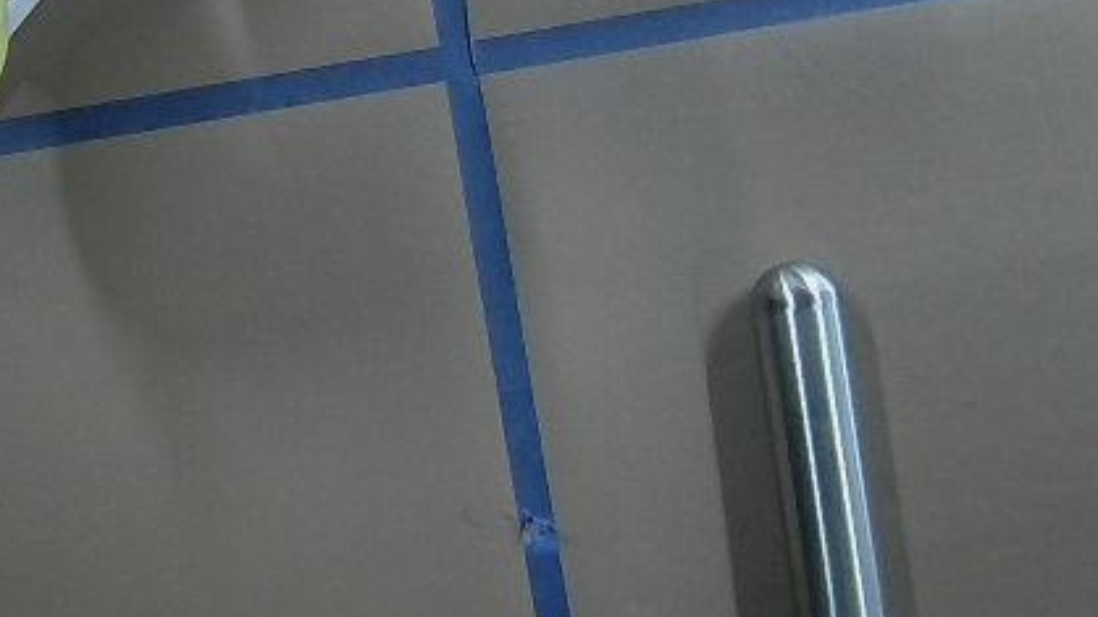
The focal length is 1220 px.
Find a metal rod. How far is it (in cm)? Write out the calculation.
Location: (797, 303)
Edges: (807, 591), (880, 580)
Span in pixels = sqrt((880 - 807)**2 + (591 - 580)**2) = 74 px
Physical span ~ 1.9 cm
Distance = focal length * physical span / span in pixels = 1220 * 1.9 / 74 = 31.3 cm
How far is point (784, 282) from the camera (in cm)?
32.8
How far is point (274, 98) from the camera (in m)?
0.34
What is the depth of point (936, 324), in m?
0.34
